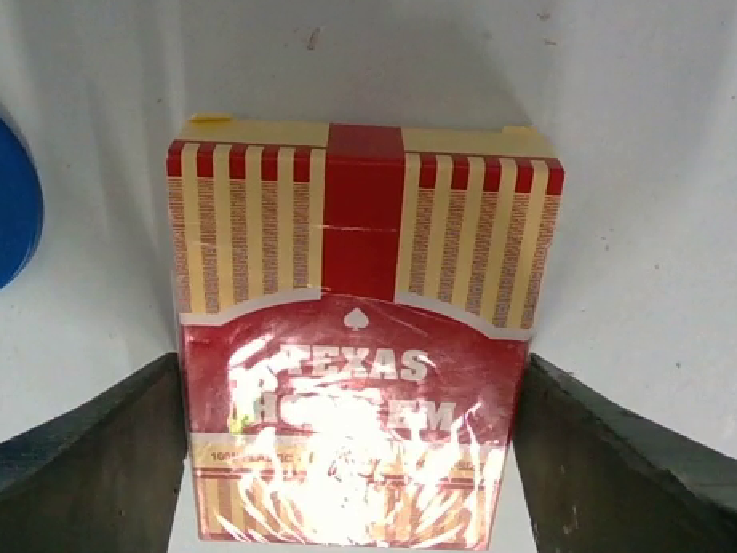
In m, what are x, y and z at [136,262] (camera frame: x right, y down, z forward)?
(-0.048, -0.003, 0.142)

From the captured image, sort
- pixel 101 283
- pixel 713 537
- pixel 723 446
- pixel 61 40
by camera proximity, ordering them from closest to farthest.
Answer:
pixel 713 537 < pixel 61 40 < pixel 101 283 < pixel 723 446

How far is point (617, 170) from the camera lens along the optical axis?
0.439ft

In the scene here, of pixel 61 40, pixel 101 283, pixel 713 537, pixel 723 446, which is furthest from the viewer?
pixel 723 446

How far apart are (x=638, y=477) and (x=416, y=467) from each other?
63 millimetres

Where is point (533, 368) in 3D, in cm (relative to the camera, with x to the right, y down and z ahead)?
(3.1, 1.8, 13.3)

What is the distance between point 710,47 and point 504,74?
0.036 meters

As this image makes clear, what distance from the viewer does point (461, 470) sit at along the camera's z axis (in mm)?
140

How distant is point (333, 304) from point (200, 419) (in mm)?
37

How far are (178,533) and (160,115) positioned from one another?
0.112 metres

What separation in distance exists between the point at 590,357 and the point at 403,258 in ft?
0.196

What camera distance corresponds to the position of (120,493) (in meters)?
0.102

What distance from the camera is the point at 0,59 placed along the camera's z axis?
4.83 inches

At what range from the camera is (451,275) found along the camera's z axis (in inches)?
4.75

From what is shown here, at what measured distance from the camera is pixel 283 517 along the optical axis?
144 mm

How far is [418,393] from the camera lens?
5.20 inches

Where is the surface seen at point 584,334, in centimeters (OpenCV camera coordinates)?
(4.7, 1.3, 15.1)

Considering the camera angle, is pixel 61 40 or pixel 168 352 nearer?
pixel 61 40

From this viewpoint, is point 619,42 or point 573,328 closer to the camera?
point 619,42

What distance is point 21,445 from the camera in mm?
92

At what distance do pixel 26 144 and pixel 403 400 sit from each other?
87 mm

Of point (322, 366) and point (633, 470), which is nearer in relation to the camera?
point (633, 470)

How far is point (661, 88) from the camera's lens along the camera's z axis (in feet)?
0.415
